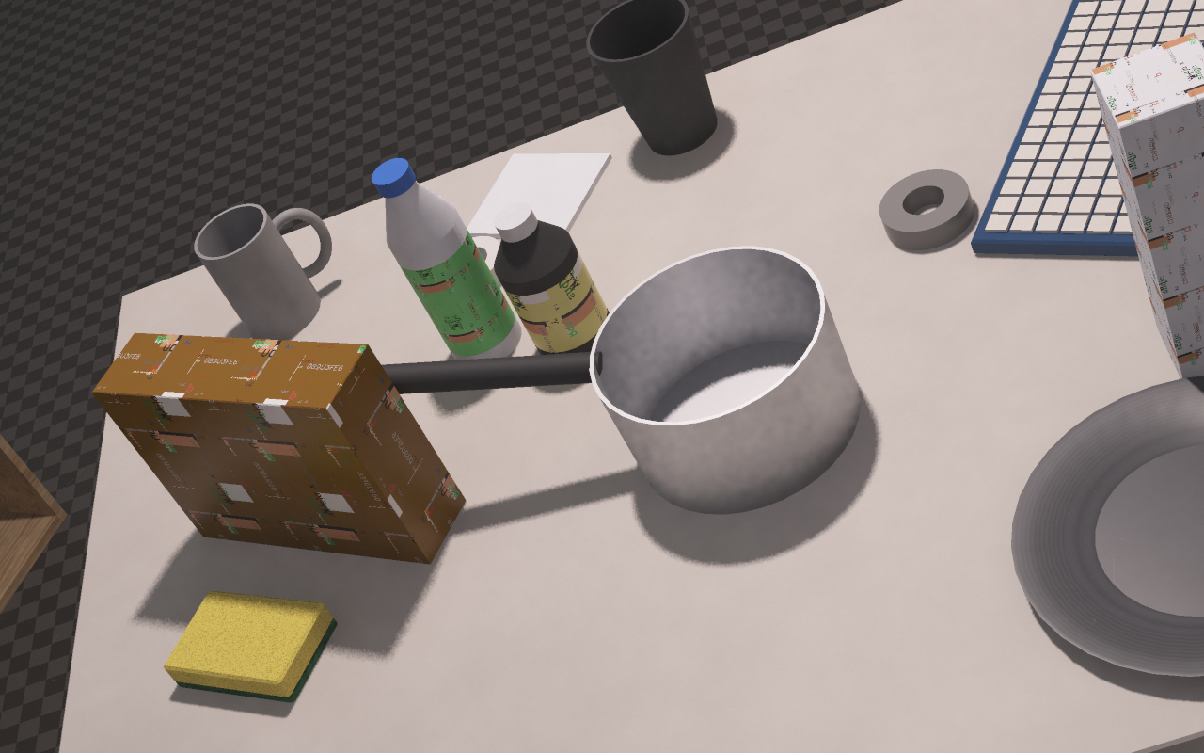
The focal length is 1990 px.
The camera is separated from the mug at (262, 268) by 1.66 m.
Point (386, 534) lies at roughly 1.43 m from the camera.
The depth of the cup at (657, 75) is 1.61 m.
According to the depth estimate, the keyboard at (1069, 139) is 1.49 m from the camera.
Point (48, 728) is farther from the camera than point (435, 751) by 1.14 m.
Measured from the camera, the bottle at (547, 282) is 1.48 m away.
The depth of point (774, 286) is 1.42 m.
